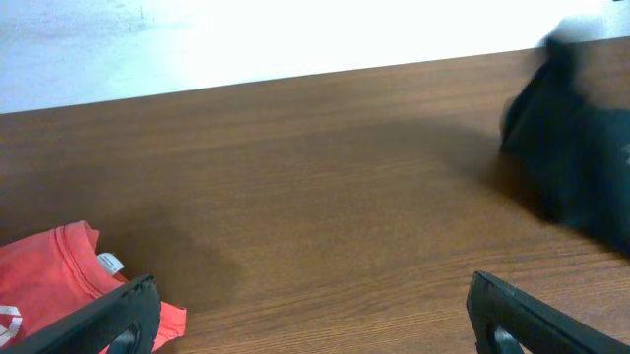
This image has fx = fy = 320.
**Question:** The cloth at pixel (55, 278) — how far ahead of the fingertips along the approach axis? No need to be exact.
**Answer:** The cloth at pixel (55, 278) is 15 centimeters ahead.

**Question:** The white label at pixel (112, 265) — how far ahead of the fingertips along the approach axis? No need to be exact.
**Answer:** The white label at pixel (112, 265) is 16 centimeters ahead.

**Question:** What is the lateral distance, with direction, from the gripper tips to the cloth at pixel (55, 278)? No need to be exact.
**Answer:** 24 centimeters to the left, roughly.

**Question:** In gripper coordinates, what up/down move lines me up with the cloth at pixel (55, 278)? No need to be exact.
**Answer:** The up/down offset of the cloth at pixel (55, 278) from the tool axis, in the gripper's frame, is 14 centimeters down.

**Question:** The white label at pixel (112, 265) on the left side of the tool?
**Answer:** Yes.

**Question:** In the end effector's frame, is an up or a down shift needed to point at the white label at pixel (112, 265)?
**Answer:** For pointing at the white label at pixel (112, 265), the required vertical shift in the tool frame is down.

